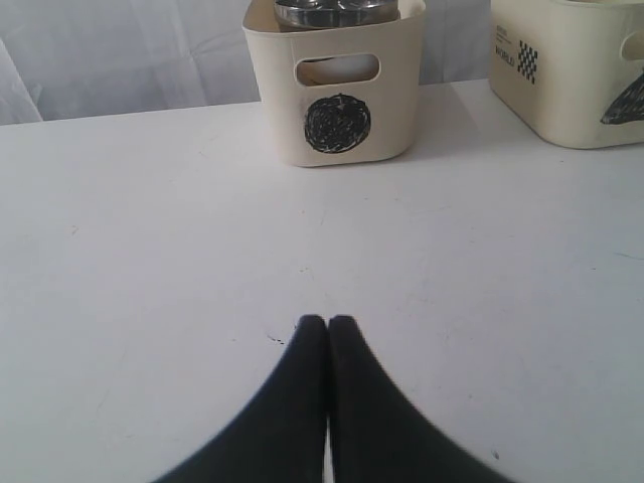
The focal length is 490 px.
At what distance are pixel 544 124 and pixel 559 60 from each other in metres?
0.072

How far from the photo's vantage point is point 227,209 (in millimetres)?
479

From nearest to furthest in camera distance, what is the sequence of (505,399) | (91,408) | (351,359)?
1. (351,359)
2. (505,399)
3. (91,408)

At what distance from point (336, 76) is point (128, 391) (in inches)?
12.44

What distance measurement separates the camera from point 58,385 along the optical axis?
1.046 feet

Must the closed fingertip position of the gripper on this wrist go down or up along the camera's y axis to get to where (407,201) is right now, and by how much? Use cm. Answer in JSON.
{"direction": "up", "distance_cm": 4.8}

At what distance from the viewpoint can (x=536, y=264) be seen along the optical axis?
373 mm

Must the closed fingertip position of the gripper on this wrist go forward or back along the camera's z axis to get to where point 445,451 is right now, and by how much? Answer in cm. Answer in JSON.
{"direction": "back", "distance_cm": 5.4}

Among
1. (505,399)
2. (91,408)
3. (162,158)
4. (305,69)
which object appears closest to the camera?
(505,399)

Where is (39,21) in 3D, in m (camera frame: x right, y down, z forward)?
(-0.402, -0.283, 0.716)

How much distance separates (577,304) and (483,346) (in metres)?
0.077

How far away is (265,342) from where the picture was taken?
1.089ft

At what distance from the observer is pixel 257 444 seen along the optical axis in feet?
0.221

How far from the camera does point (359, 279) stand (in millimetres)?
376

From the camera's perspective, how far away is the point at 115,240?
45.3cm

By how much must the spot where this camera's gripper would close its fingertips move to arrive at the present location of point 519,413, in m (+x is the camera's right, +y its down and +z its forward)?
(0.107, 0.074, 0.153)

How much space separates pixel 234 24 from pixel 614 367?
63.4cm

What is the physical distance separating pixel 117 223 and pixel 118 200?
0.157 feet

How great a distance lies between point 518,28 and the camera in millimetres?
527

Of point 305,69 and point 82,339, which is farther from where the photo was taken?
point 305,69

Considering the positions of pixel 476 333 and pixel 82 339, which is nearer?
pixel 476 333

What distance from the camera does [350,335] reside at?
0.344 feet

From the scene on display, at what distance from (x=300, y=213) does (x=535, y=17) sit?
29.7cm

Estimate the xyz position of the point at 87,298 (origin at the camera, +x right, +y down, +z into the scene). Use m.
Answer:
(-0.182, 0.062, 0.389)

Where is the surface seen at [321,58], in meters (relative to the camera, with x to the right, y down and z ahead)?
(0.001, -0.145, 0.449)

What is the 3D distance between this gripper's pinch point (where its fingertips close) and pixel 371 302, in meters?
0.239
